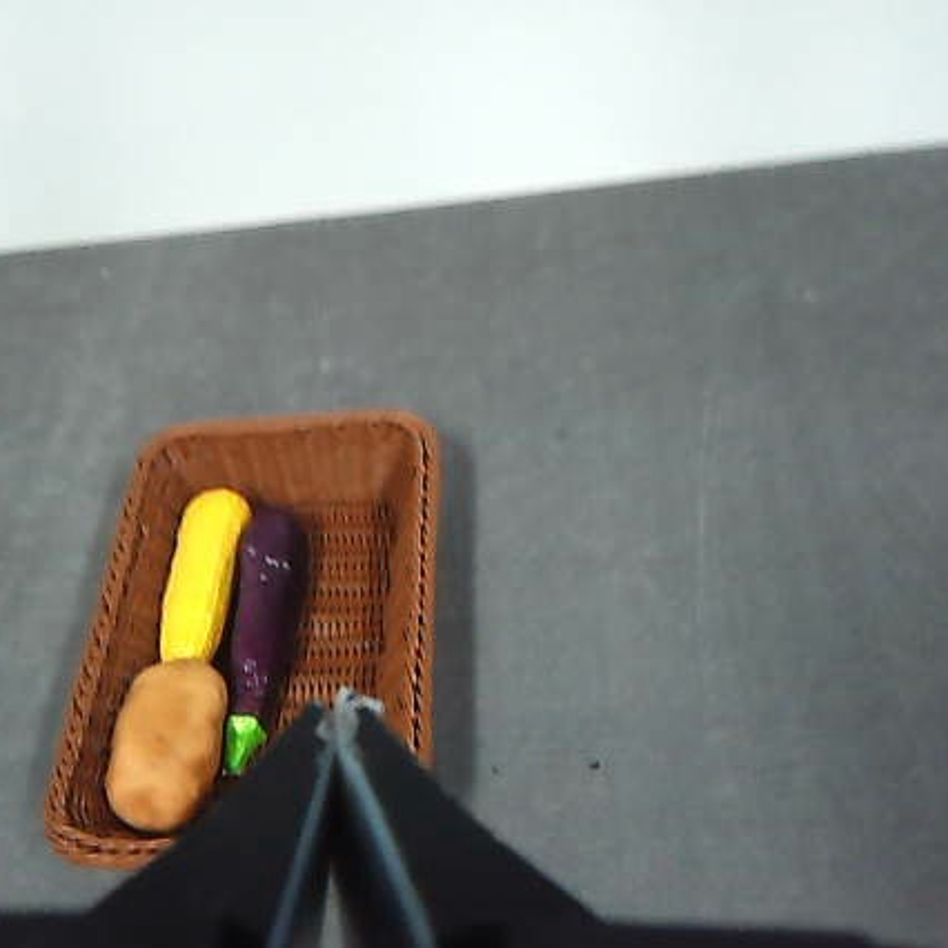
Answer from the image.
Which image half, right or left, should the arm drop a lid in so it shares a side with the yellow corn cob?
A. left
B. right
A.
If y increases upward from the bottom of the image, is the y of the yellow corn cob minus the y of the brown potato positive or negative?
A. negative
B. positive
B.
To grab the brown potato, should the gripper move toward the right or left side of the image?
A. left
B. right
A.
